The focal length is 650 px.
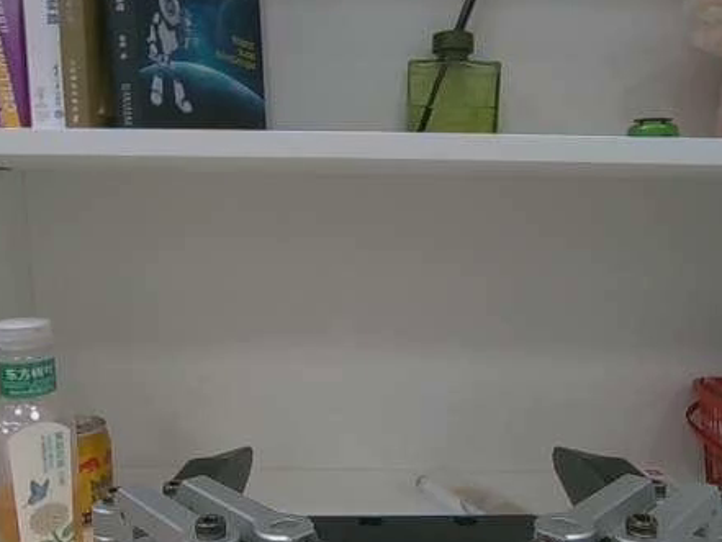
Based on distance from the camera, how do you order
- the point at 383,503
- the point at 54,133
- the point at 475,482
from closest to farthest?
the point at 54,133
the point at 383,503
the point at 475,482

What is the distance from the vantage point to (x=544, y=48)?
64.6 cm

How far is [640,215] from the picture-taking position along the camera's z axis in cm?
65.8

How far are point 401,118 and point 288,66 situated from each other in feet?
0.402

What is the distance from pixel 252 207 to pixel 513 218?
266 millimetres

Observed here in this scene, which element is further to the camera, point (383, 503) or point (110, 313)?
point (110, 313)

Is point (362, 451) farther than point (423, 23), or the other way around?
point (362, 451)

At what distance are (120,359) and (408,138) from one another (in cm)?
42.5

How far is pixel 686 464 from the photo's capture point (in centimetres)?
68.3

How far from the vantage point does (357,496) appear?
629 millimetres

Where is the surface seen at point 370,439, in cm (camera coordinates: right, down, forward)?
(1.1, 18.4, 68.7)

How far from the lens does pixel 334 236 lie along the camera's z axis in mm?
664

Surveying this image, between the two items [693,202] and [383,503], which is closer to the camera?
[383,503]

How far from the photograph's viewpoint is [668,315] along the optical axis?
2.195ft

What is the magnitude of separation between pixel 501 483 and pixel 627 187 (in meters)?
0.334

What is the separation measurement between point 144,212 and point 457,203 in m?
0.320

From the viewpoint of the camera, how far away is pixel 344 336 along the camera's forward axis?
2.215 feet

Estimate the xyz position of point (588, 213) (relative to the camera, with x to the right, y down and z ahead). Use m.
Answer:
(0.234, -0.058, 0.658)

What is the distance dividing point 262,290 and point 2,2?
1.079ft

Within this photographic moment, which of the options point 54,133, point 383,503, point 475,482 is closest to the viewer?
point 54,133

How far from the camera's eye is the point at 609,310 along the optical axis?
0.669 meters

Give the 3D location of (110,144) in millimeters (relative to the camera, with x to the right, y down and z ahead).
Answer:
(-166, -83, 432)

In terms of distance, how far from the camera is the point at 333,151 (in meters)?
0.431
